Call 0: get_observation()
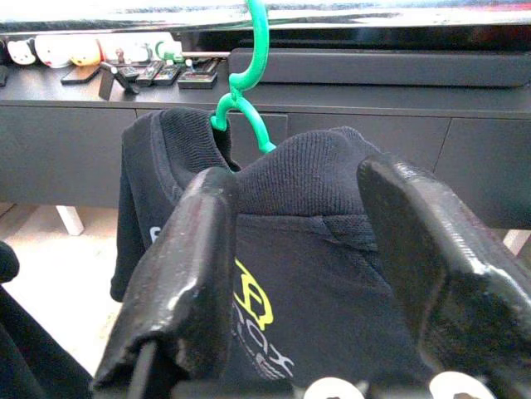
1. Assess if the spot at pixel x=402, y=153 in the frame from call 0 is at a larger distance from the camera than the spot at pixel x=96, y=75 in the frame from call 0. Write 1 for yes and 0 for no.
0
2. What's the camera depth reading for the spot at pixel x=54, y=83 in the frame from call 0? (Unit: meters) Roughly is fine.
roughly 0.95 metres
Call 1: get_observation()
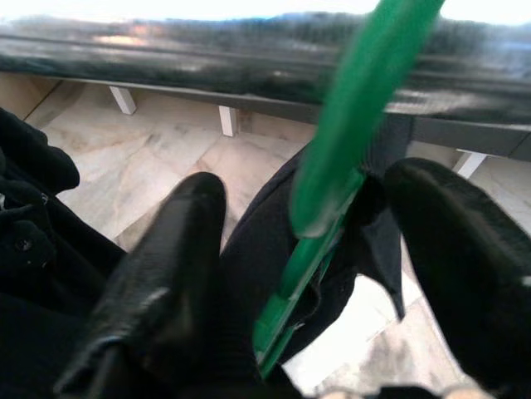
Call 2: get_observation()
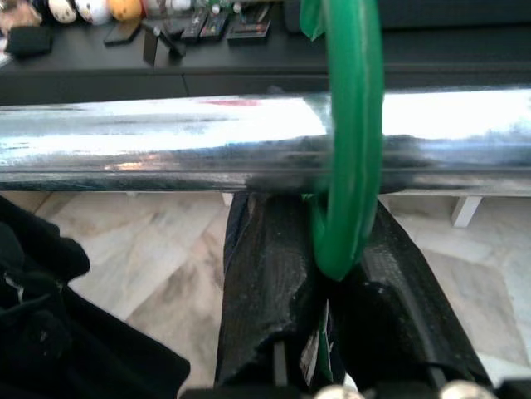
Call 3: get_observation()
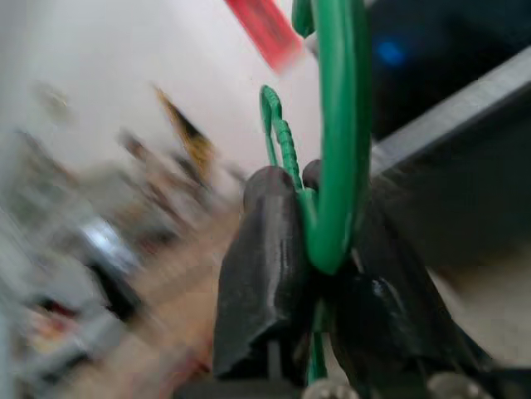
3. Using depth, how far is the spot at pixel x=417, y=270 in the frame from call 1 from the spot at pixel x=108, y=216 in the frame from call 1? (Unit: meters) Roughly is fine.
roughly 1.03 metres
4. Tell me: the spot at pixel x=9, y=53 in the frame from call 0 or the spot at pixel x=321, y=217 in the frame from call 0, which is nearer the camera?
the spot at pixel x=321, y=217 in the frame from call 0
